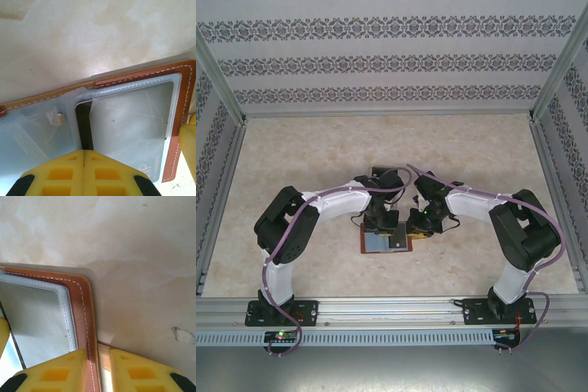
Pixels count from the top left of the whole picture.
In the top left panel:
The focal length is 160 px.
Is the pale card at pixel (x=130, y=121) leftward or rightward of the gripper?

Right

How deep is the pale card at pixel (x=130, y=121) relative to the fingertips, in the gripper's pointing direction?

Approximately 1.0 cm

